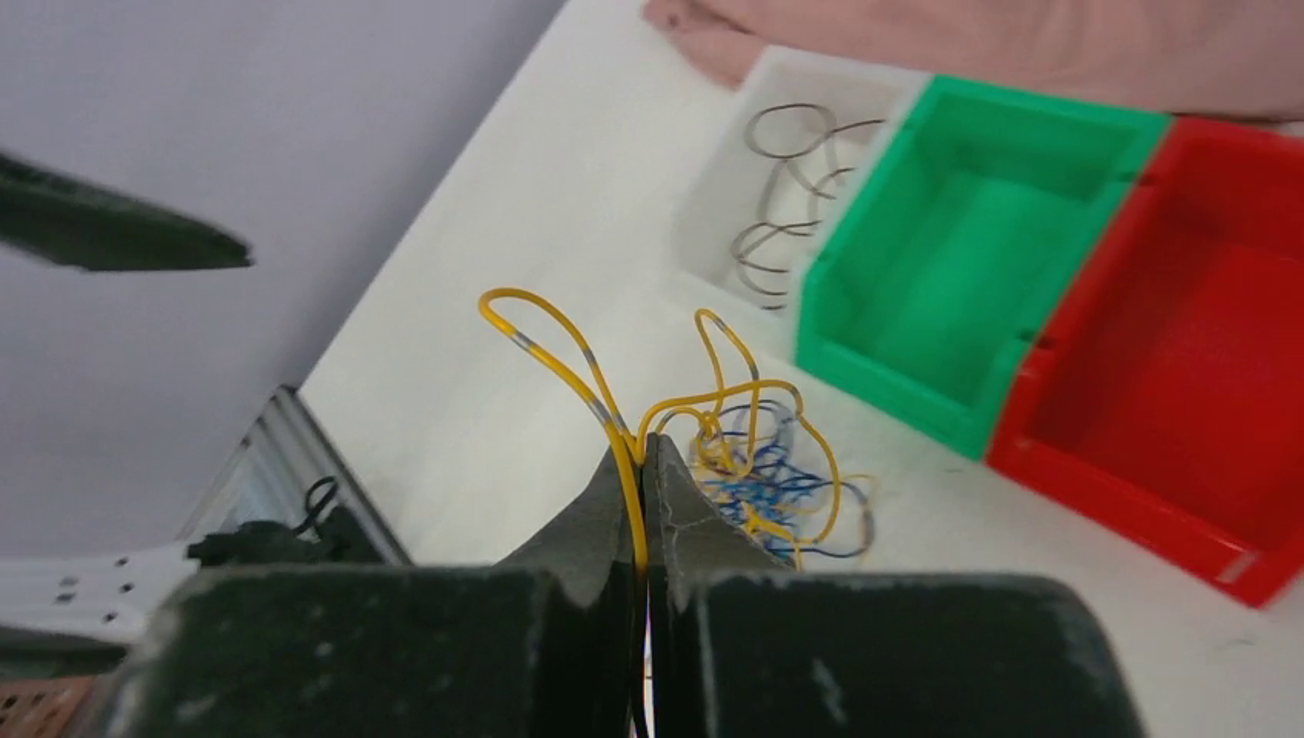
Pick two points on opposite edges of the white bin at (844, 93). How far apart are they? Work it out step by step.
True size ~ 17.5 cm
Edges: (718, 313), (846, 60)
Apparent size = sqrt((846 - 718)**2 + (313 - 60)**2) = 284 px
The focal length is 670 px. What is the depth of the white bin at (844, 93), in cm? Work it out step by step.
Distance = focal length * true size / apparent size = 670 * 17.5 / 284 = 41.3 cm
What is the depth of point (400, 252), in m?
0.725
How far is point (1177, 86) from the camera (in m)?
0.359
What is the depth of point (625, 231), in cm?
56.6
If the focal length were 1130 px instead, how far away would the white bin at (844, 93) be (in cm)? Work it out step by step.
Distance = focal length * true size / apparent size = 1130 * 17.5 / 284 = 69.6 cm
